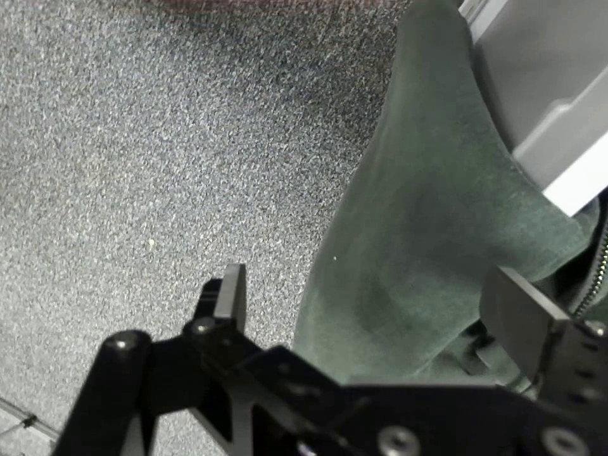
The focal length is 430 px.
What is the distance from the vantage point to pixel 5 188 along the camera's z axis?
1.275 m

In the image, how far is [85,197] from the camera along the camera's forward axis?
1.214m

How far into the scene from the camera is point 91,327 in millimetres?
1531

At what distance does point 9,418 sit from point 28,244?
1.225 metres

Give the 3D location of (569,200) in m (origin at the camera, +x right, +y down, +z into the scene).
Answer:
(0.099, -0.010, 0.169)

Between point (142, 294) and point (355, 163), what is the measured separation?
32.75 inches

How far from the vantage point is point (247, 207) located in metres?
1.100

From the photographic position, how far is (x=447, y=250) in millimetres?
207

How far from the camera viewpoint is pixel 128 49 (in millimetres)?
954

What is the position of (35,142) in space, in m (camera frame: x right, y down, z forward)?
(-0.742, -0.237, 1.153)

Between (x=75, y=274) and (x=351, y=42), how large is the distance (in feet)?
3.749

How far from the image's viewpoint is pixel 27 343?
1.700 m

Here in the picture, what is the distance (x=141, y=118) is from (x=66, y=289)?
768 millimetres

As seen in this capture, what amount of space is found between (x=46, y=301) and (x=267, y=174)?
105.2 cm

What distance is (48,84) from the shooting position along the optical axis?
1.049 m

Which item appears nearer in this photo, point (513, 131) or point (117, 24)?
point (513, 131)

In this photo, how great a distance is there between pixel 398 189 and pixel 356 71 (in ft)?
2.207

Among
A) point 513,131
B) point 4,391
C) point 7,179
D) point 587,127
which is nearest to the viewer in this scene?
point 587,127

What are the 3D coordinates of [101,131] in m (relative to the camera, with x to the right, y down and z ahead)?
(-0.520, -0.248, 1.084)

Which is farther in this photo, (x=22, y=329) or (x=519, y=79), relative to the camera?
(x=22, y=329)

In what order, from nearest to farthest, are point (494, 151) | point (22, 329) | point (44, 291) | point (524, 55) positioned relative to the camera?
point (494, 151) < point (524, 55) < point (44, 291) < point (22, 329)

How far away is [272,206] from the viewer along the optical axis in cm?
108.1
